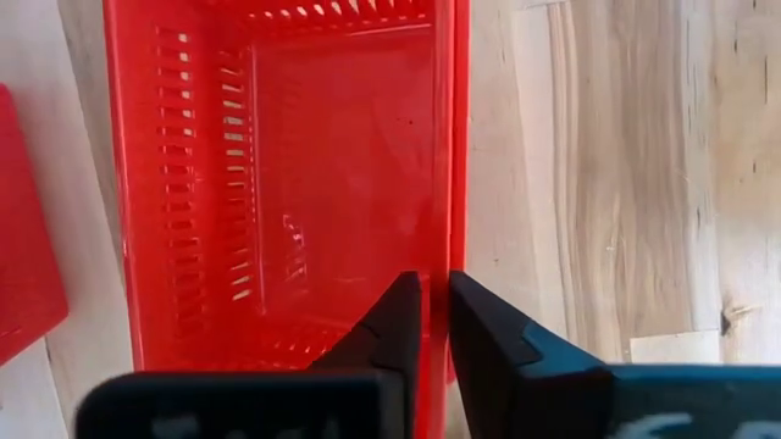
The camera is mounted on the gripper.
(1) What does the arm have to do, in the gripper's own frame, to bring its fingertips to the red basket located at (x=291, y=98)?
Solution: 6.1 centimetres left, 4.5 centimetres up, 10.2 centimetres forward.
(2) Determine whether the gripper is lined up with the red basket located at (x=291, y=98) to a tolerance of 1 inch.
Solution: No.
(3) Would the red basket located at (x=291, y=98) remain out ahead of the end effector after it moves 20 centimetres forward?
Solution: No.
